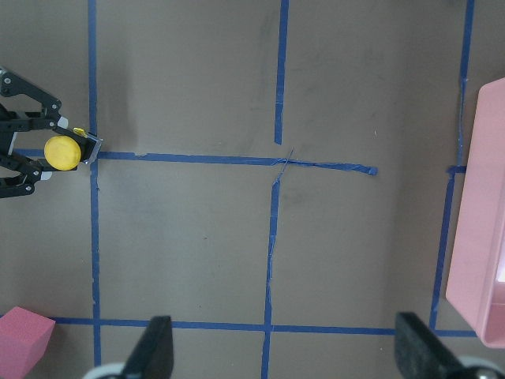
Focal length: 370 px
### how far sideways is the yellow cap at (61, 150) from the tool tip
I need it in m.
0.210 metres to the left

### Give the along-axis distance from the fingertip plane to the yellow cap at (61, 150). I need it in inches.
8.6 inches

